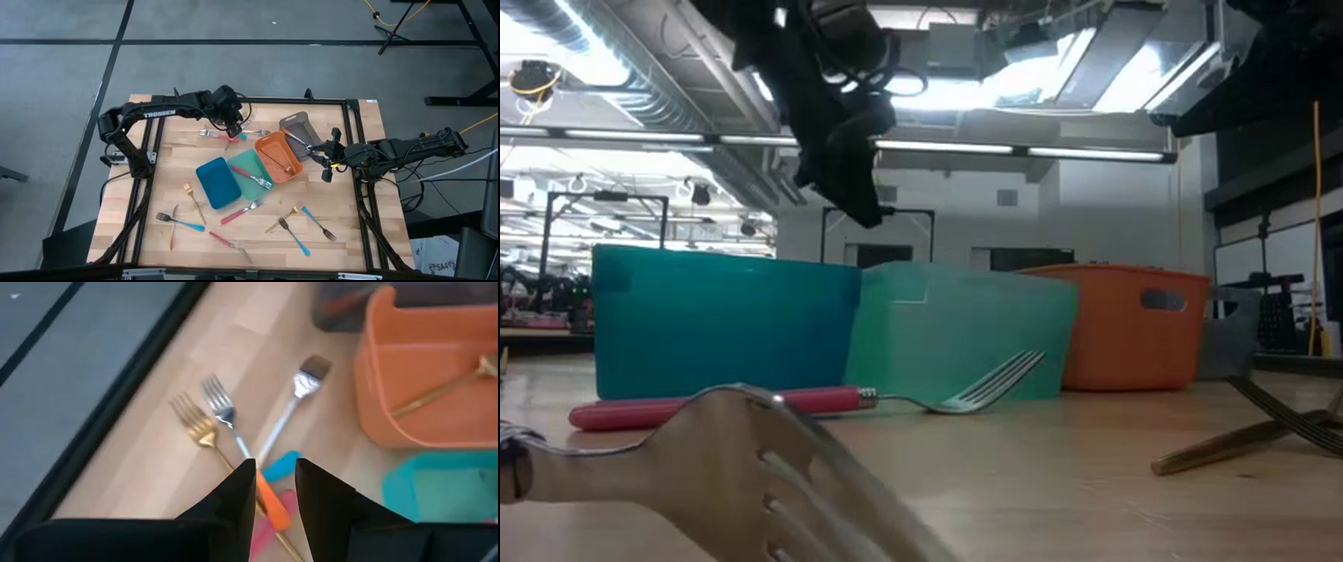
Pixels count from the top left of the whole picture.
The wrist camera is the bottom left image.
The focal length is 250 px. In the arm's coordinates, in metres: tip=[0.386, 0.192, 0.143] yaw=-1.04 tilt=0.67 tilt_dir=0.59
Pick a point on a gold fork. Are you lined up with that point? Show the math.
Gold fork: at (198, 426)
Where the gripper would land if lowered straight down: (269, 489)
Error right in the picture ≈ -0.074 m
Error up in the picture ≈ 0.066 m
Picture right, in the arm's axes = (cos(yaw), sin(yaw)) = (cos(-1.04), sin(-1.04)) = (0.506, -0.862)
Picture up, in the arm's axes = (-sin(yaw), cos(yaw)) = (0.862, 0.506)
Move = error right × picture right + error up × picture up = -0.074 × (0.506, -0.862) + 0.066 × (0.862, 0.506) = (0.019, 0.097) m
Target = tip + move = (0.386, 0.192) + (0.019, 0.097) = (0.405, 0.289) m
Length of the move = √(0.019² + 0.097²) = 0.099 m
Lined up (within 0.02 m)? 0.099 ≥ 0.02, so no
